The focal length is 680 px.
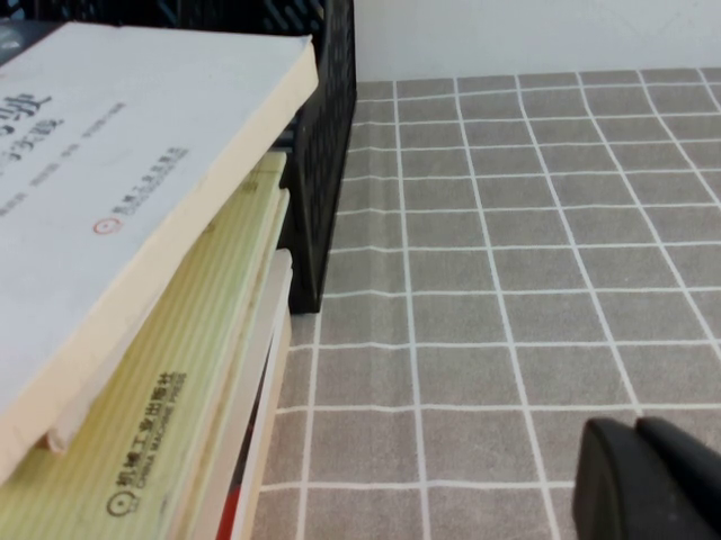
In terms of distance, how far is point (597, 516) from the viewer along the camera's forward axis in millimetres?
106

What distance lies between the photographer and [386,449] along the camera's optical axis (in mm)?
302

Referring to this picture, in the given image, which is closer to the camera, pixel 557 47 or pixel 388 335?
pixel 388 335

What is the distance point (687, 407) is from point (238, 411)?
211 mm

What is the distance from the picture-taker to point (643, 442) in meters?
0.104

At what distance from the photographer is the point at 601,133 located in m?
0.507

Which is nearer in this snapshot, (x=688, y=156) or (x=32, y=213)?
(x=32, y=213)

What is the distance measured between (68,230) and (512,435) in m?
0.206

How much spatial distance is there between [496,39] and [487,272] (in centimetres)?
26.1

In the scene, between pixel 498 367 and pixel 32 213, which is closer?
pixel 32 213

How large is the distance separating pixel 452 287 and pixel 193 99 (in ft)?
0.620

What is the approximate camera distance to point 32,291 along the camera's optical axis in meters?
0.175

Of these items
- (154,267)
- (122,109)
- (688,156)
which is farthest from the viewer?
(688,156)

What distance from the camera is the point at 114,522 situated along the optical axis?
6.33 inches

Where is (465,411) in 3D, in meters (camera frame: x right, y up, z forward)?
(0.050, -0.059, 0.318)

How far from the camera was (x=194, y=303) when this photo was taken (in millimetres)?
216

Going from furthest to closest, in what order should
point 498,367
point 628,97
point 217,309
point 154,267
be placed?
point 628,97
point 498,367
point 217,309
point 154,267

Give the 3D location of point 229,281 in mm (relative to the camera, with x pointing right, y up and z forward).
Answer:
(-42, 1, 224)

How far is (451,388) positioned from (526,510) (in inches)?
2.67

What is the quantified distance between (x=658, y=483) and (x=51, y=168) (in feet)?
0.634

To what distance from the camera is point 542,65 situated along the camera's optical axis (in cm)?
57.8

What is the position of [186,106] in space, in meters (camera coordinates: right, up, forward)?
(-0.060, 0.063, 0.241)

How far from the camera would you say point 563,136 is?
1.656 feet
